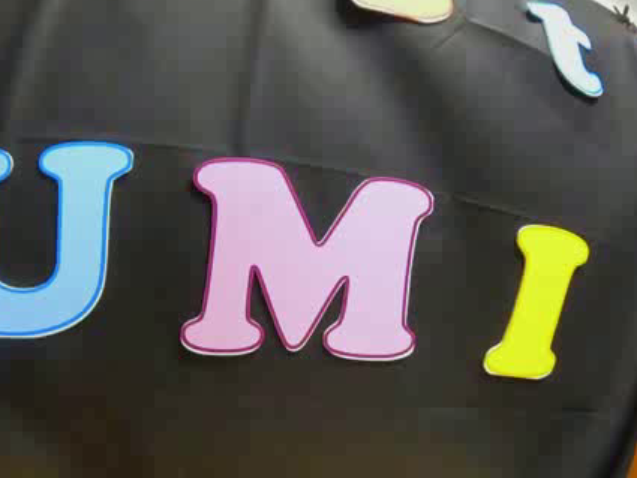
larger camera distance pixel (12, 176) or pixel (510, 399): pixel (510, 399)
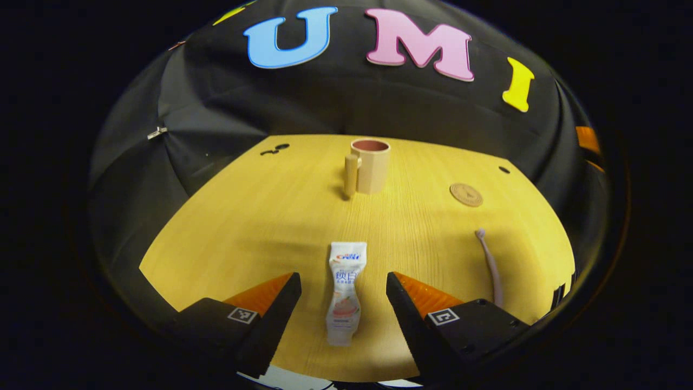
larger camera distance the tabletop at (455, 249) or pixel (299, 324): the tabletop at (455, 249)
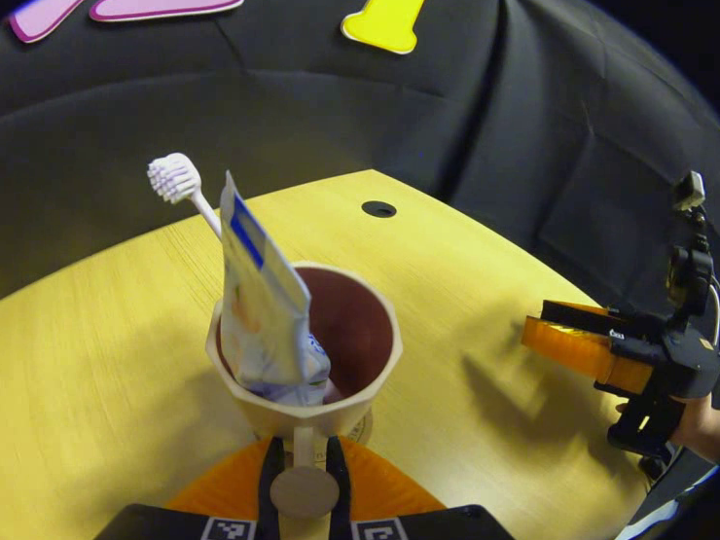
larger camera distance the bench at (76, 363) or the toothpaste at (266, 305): the bench
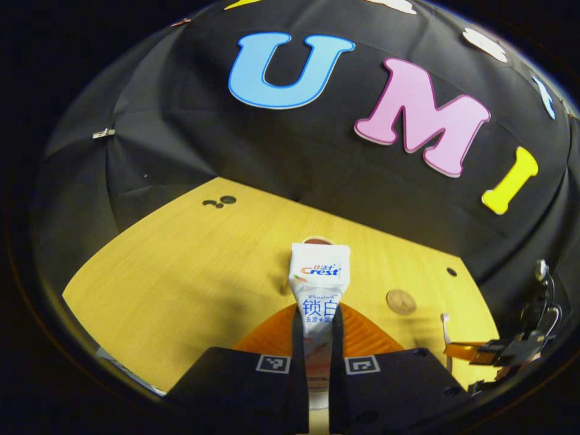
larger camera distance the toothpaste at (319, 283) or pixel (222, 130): pixel (222, 130)
